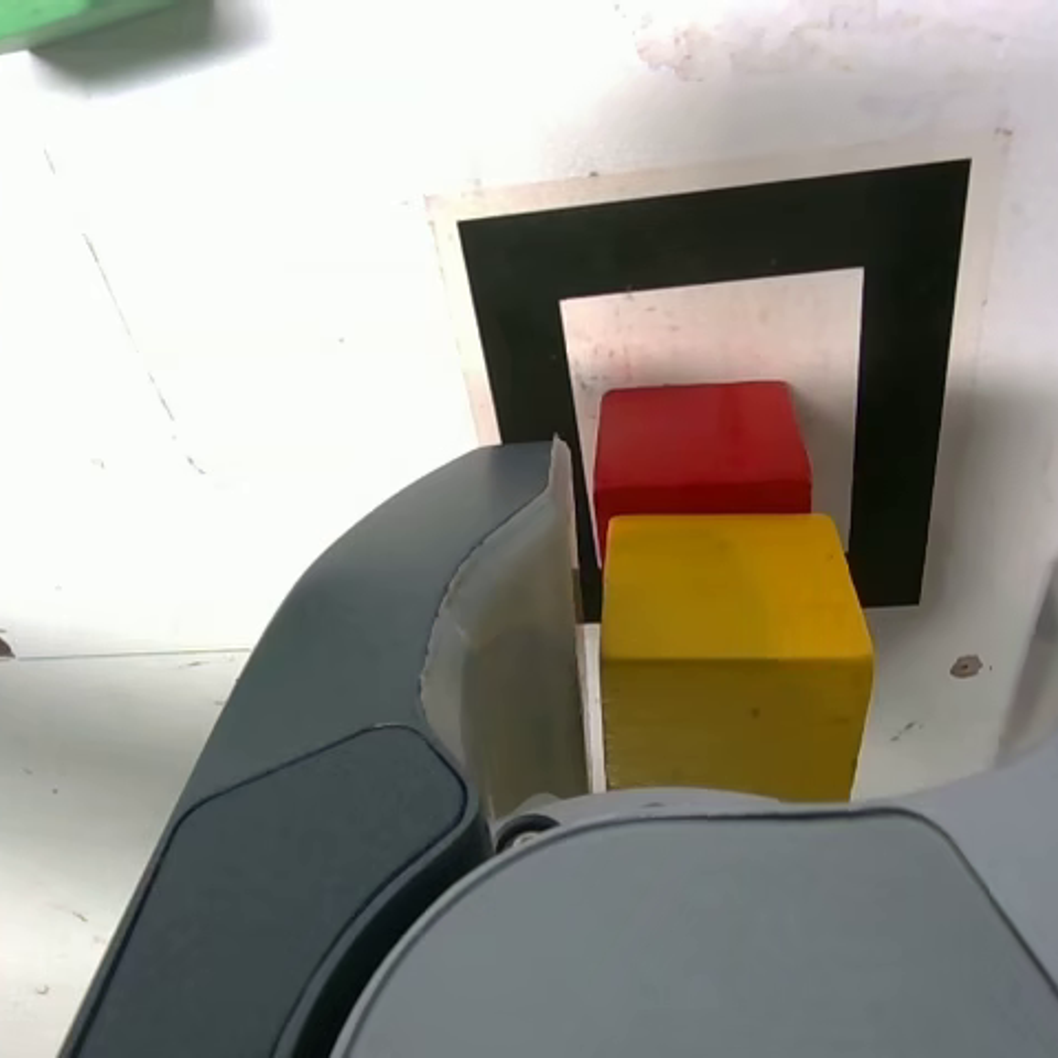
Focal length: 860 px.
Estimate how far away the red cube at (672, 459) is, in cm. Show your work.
Actual size ≈ 4.2 cm
Edges: (593, 479), (798, 429)
Size in the image = √((798 − 593)² + (479 − 429)²) = 211 px
Depth = focal length × actual size / size in the image = 860 × 4.2 / 211 = 17.1 cm
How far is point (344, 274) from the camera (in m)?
0.18
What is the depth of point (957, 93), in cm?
15.1
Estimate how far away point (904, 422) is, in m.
0.19
